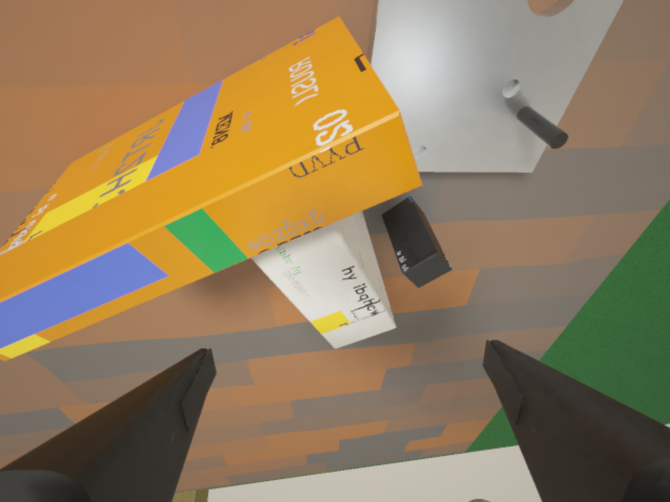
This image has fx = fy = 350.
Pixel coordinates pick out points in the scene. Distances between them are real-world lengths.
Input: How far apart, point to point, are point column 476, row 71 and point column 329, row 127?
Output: 128mm
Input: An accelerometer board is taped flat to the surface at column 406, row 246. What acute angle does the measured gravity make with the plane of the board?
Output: 0 deg
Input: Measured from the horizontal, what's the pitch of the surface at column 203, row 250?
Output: 0 deg
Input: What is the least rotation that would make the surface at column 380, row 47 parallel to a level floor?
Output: 0 deg
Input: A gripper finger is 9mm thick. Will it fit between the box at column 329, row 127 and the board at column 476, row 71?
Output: no
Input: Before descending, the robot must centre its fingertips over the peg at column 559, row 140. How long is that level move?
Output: 122mm
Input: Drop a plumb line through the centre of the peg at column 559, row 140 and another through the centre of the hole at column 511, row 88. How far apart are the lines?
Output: 20mm
